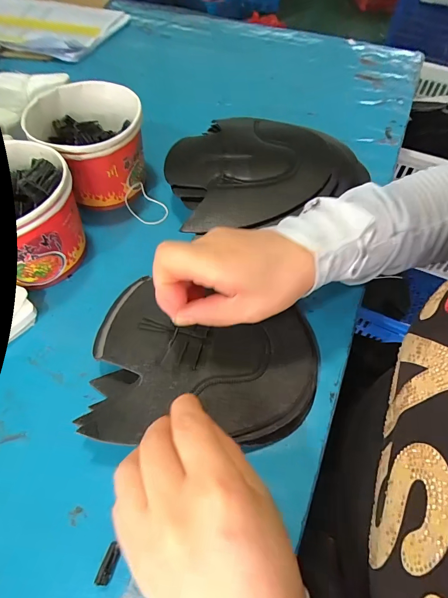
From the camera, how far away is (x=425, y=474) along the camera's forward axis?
16.7 cm

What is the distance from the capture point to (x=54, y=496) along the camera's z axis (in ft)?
0.813

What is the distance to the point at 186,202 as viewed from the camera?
371mm

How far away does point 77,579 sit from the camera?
22.2 centimetres

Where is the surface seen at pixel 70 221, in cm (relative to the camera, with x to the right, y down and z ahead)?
(-14.1, -7.1, 32.0)

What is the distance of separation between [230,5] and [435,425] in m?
2.698

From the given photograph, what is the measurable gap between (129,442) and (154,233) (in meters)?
0.228

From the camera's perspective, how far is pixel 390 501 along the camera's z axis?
0.177 meters

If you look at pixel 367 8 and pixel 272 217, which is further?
pixel 367 8

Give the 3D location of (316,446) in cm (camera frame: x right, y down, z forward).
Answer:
(7.1, 11.3, 26.8)

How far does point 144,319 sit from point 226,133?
0.245 metres

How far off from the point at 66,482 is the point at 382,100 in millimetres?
633

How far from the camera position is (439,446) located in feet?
0.554

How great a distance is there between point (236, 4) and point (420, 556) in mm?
2802

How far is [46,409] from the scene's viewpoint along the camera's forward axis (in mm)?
279

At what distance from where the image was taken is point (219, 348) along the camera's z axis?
0.952 feet

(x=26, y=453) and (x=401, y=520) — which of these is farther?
(x=26, y=453)

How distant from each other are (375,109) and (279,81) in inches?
7.57

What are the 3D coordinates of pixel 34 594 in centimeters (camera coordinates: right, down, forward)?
(-11.8, 18.4, 21.8)

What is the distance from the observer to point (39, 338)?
31.4 cm

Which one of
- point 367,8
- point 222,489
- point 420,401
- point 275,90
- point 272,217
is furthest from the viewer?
point 367,8

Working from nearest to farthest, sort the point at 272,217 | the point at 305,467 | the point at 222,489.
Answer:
1. the point at 222,489
2. the point at 305,467
3. the point at 272,217

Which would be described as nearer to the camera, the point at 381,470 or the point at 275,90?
the point at 381,470
